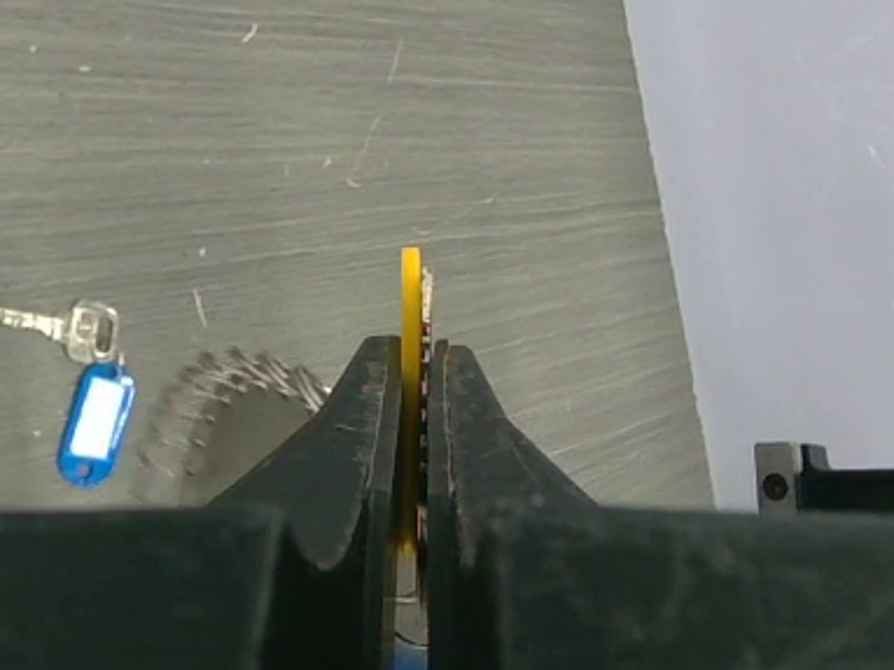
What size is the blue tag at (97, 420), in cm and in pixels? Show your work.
Physical size: about 4.8 cm
Edge pixels: (80, 484), (114, 363)
Size in pixels = sqrt((114 - 80)^2 + (484 - 363)^2) = 126 px
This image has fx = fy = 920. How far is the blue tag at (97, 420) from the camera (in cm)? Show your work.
Distance = focal length * physical size / size in pixels = 920 * 4.8 / 126 = 35.0 cm
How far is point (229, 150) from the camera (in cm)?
42.5
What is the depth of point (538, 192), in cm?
57.1
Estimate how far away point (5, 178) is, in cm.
35.4
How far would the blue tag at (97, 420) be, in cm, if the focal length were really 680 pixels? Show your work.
Distance = focal length * physical size / size in pixels = 680 * 4.8 / 126 = 25.9 cm
